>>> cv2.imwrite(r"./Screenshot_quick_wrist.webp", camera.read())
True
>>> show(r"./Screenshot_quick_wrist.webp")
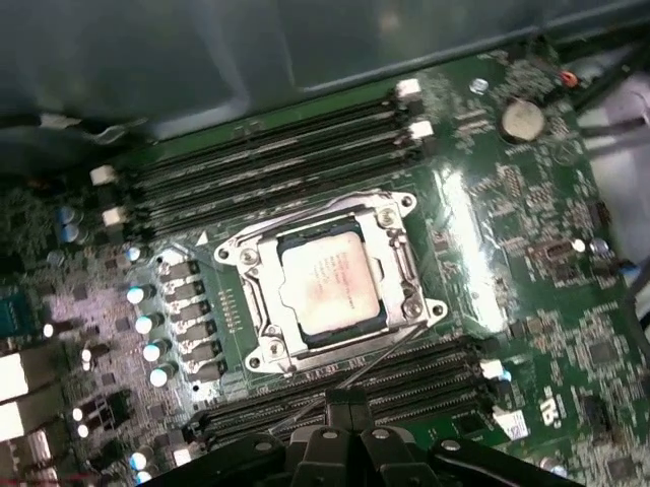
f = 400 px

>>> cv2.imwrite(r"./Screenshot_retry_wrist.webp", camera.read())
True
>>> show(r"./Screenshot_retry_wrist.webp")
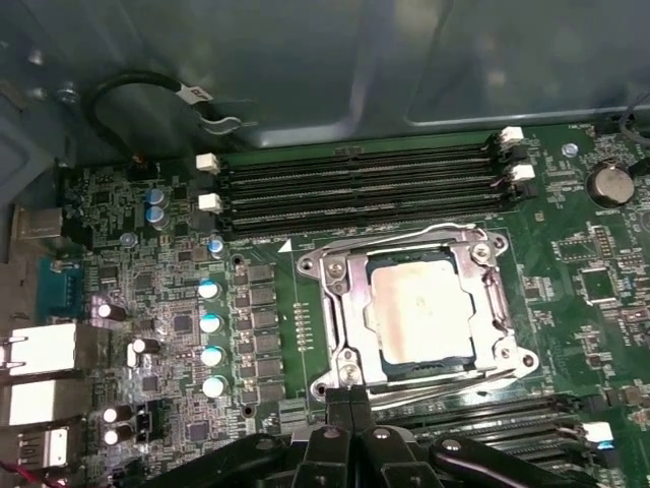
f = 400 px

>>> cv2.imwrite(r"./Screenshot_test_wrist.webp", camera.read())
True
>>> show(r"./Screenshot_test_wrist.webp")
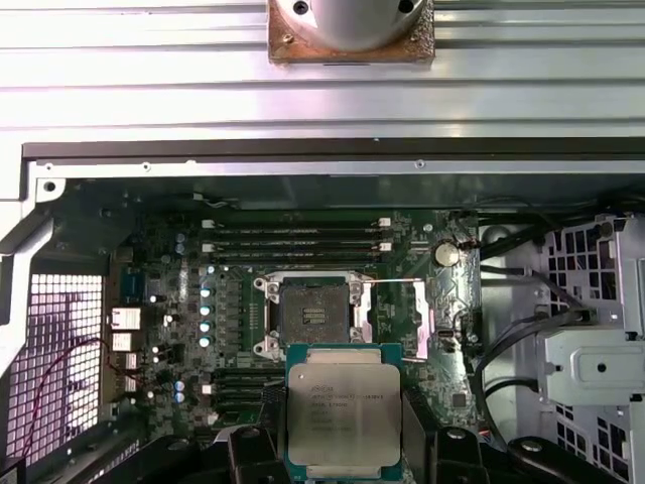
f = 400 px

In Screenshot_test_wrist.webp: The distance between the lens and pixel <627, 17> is 372 mm.
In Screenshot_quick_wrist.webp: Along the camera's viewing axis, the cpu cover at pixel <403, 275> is 195 mm out.
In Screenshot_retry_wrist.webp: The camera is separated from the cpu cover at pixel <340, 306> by 180 mm.
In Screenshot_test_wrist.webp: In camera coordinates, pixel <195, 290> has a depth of 344 mm.
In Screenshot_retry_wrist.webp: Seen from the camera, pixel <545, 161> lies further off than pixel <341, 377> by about 39 mm.
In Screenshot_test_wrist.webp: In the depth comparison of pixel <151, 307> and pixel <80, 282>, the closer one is pixel <80, 282>.
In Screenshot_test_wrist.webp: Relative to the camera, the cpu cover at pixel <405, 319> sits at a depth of 341 mm.
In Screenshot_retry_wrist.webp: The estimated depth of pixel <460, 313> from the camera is 179 mm.
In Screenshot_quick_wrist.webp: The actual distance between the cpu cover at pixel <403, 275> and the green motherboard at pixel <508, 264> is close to 54 mm.
